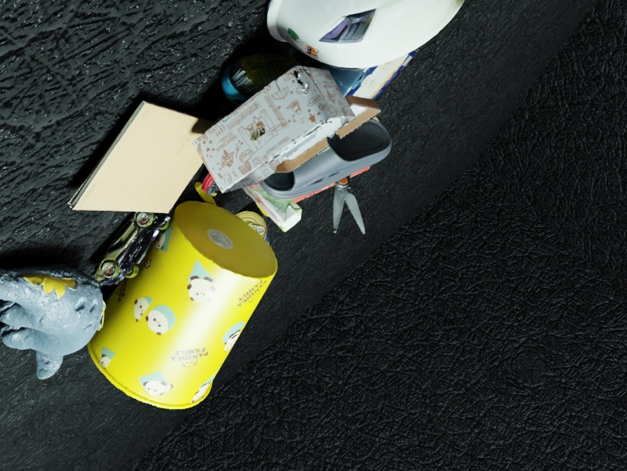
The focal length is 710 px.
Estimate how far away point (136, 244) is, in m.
0.996
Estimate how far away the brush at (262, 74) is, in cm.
91.7
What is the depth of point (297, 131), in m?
0.919
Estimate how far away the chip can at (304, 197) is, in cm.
128.9
